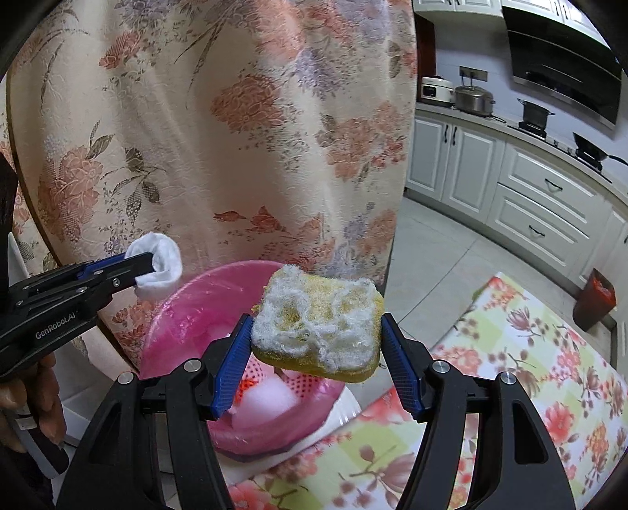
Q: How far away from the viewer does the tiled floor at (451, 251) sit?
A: 1331 millimetres
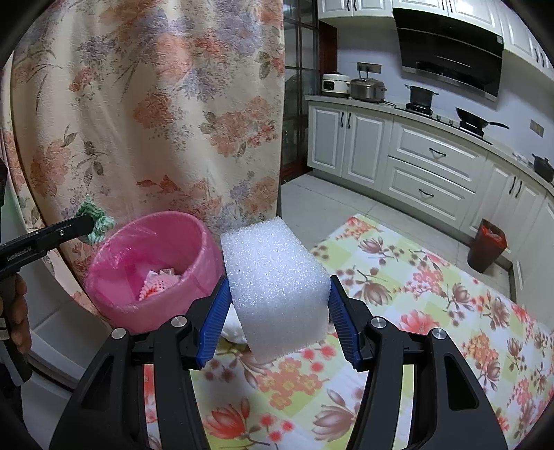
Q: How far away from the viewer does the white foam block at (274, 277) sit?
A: 111 millimetres
